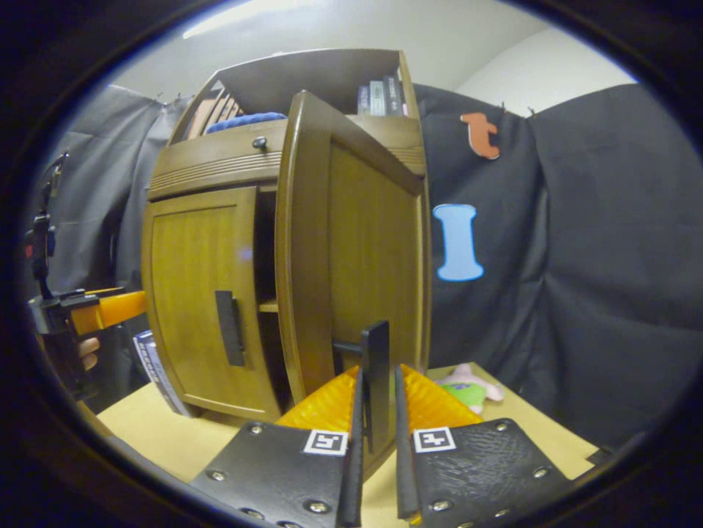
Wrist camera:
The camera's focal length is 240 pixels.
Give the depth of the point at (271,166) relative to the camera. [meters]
0.337 meters, roughly.
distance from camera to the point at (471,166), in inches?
I'd estimate 31.3 inches.
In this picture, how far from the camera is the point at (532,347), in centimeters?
Close to 86.3 centimeters.
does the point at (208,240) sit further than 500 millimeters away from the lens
No
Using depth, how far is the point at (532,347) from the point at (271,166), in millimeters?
Roughly 1342 millimeters.
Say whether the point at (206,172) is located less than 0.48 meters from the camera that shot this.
Yes
